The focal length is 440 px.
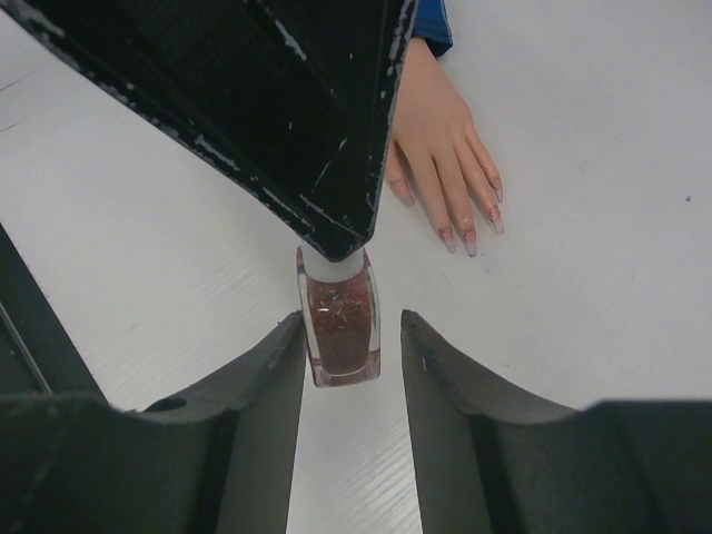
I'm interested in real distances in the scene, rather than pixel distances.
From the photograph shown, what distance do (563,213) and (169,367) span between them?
0.350 m

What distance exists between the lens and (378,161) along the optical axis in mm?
90

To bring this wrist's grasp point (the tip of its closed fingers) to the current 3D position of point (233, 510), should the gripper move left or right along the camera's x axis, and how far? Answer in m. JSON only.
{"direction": "left", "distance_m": 0.019}

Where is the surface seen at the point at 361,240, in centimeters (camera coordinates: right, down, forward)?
(0.1, -0.7, 10.3)

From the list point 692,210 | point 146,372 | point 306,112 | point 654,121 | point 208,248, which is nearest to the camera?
point 306,112

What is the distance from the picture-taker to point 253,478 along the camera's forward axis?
0.249ft

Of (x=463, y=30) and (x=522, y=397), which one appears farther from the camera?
(x=463, y=30)

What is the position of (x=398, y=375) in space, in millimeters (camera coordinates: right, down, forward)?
(32, 79, 335)

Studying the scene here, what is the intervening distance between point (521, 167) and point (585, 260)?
99 millimetres

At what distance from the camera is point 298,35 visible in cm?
7.0

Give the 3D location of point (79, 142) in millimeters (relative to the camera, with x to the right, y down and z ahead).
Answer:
(-248, -115, 383)

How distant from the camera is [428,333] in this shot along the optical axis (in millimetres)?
123

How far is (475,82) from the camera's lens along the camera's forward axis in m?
0.414

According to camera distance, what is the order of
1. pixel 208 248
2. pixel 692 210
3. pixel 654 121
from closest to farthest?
pixel 208 248
pixel 692 210
pixel 654 121

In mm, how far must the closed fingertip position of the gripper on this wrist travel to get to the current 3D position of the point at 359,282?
40

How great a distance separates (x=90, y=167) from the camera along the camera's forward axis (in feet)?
1.237

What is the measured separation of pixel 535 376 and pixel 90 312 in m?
0.354

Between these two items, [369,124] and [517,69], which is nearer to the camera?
[369,124]

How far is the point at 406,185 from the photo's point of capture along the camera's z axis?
0.368 meters

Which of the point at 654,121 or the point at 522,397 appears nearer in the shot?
the point at 522,397

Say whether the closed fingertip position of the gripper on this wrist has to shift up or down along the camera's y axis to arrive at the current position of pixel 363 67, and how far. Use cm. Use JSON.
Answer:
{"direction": "up", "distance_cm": 5.4}

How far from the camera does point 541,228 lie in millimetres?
373

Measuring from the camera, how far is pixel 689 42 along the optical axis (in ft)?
1.425

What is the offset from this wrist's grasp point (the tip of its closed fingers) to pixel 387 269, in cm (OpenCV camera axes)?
(2.6, -2.0, 20.9)

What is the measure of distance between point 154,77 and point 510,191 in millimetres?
362

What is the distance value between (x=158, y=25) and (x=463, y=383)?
0.080 meters

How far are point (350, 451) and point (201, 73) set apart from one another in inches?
11.80
